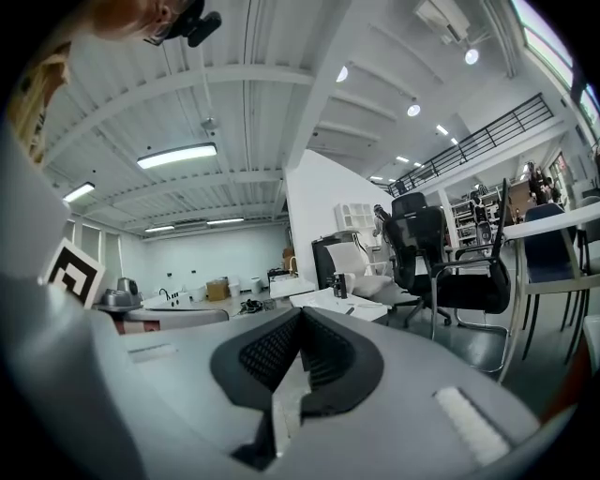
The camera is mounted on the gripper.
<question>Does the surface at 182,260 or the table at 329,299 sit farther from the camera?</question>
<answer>It would be the surface at 182,260.</answer>
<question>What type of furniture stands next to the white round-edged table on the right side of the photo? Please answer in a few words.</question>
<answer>Chairs.</answer>
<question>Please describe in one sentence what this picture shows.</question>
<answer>The picture shows a fisheye view from a gripper with black textured fingers, looking across a bright, white-walled indoor workspace with tables, chairs and a railed upper level.</answer>
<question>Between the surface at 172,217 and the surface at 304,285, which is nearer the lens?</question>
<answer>It's the surface at 304,285.</answer>
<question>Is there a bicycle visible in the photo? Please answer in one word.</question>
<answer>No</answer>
